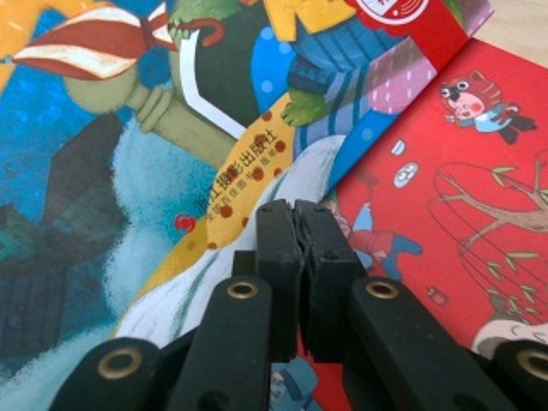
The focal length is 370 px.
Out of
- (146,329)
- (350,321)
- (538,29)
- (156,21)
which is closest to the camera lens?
(350,321)

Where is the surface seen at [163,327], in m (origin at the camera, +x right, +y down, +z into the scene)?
(-0.026, 0.029, 0.088)

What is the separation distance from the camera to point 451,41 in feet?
0.426

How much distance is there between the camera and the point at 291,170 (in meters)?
0.103

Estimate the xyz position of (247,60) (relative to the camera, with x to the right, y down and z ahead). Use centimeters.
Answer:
(-0.8, -4.6, 11.7)

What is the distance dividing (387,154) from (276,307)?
0.069m

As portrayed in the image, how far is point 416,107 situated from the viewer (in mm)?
126

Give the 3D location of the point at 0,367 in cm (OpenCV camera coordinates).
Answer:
(-6.2, 3.7, 8.1)

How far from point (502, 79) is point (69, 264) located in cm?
14.2

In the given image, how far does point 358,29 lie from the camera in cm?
12.5

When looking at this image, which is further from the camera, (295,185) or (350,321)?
(295,185)

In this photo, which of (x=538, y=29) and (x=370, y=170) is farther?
(x=538, y=29)

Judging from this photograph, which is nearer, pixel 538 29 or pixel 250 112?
pixel 250 112

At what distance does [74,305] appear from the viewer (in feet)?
0.286

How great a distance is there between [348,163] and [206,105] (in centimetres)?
4.8

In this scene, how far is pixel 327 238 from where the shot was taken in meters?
0.080

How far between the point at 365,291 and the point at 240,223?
0.042m

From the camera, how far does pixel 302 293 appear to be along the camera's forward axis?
7.7cm

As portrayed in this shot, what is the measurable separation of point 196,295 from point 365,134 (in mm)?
74

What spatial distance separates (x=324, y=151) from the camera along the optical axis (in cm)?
10.8

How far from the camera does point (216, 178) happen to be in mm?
99

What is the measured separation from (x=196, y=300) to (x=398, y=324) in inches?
1.96

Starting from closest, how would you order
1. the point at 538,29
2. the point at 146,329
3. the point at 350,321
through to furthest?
the point at 350,321 < the point at 146,329 < the point at 538,29
